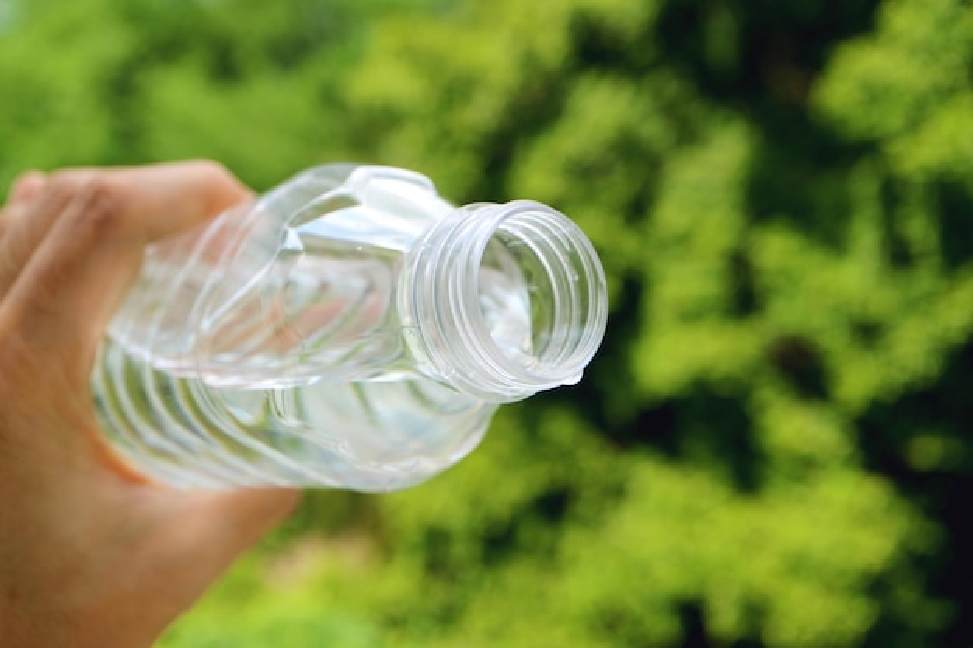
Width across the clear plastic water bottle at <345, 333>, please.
Roughly 6.0 centimeters.
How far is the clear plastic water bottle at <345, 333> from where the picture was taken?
Roughly 27.2 centimeters from the viewpoint.
